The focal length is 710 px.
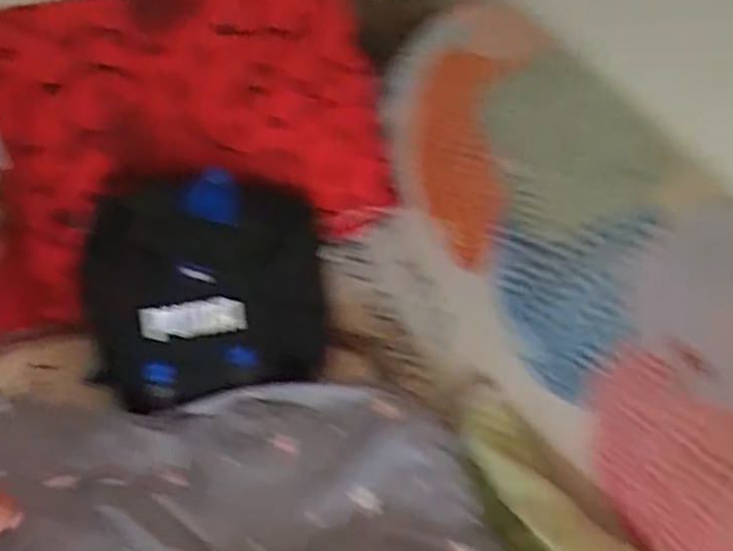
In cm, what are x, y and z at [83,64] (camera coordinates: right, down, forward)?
(-40.1, -29.9, 100.3)

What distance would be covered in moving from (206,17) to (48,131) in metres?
0.30

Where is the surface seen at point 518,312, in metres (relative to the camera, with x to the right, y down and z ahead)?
(0.203, 0.049, 0.947)

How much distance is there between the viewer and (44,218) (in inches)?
41.59

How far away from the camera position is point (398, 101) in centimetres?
115.8

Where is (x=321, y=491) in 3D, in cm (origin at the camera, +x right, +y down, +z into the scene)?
(-5.6, 27.0, 88.5)

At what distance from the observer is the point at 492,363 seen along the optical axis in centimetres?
112.4

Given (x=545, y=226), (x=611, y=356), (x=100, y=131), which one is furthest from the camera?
(x=100, y=131)

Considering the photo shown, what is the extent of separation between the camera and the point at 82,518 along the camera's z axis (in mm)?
802

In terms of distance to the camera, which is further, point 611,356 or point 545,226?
point 545,226

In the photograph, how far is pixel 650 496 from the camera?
0.77 meters

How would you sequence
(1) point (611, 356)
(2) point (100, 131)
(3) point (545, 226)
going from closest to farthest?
(1) point (611, 356) → (3) point (545, 226) → (2) point (100, 131)

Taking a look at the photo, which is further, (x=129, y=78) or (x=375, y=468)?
(x=129, y=78)

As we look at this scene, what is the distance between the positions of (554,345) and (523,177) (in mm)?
218

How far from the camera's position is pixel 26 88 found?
102.2 centimetres

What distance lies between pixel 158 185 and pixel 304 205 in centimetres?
23.1

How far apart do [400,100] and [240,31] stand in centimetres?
27.3

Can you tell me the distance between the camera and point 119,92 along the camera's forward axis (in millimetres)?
1013

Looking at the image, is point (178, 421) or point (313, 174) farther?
point (313, 174)

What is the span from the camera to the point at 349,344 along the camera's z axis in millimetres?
1195

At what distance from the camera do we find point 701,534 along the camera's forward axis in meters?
0.71

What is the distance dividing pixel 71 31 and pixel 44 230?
0.29m

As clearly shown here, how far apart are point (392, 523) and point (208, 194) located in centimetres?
48.8
